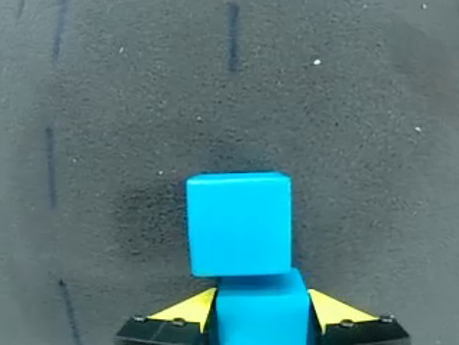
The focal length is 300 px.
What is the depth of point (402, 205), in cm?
12.0
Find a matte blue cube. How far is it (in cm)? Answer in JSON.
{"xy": [238, 212], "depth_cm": 8.6}
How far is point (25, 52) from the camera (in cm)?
10.4
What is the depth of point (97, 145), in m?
0.11
